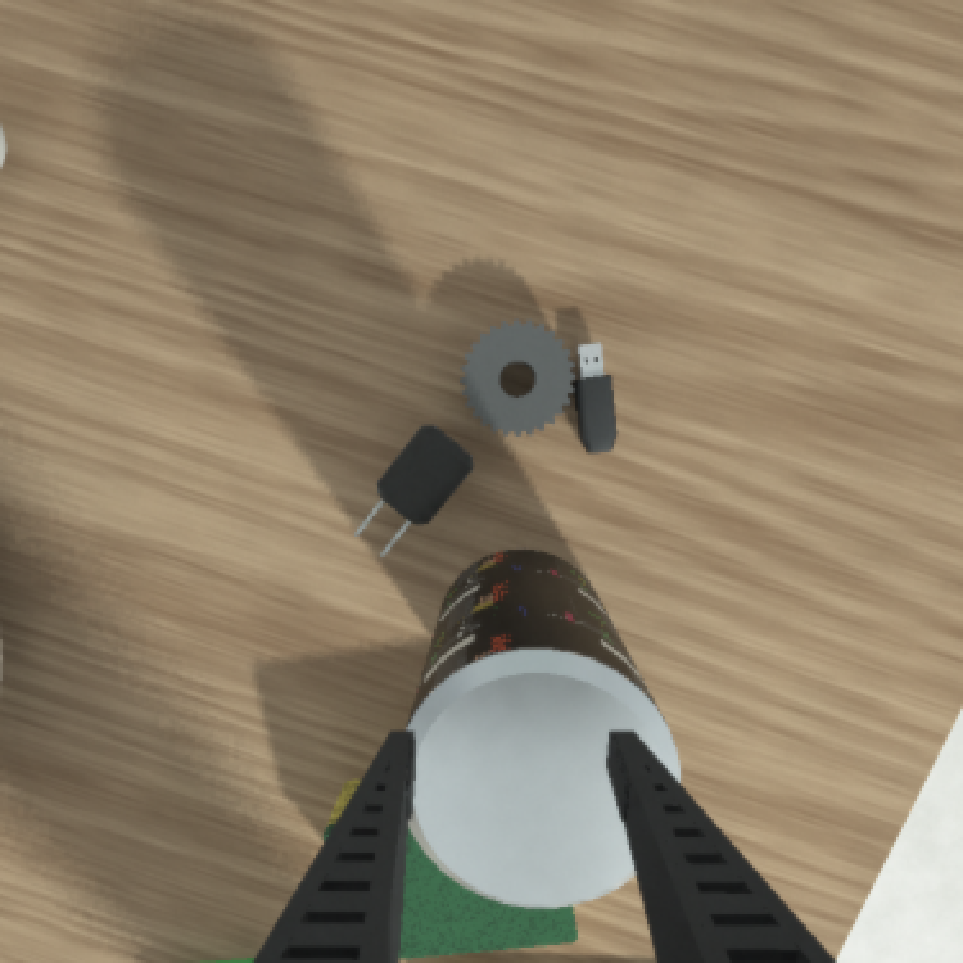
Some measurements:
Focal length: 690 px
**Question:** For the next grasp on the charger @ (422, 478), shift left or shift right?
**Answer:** Going by the photo, left.

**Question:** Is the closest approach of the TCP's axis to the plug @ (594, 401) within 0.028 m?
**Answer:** No.

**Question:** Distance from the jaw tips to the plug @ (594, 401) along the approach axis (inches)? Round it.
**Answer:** Approximately 5 in.

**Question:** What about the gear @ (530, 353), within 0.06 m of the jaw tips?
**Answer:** No.

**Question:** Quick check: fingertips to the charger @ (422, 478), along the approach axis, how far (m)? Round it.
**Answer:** 0.13 m.

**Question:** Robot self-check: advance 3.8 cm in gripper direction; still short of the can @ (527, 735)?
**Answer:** No.

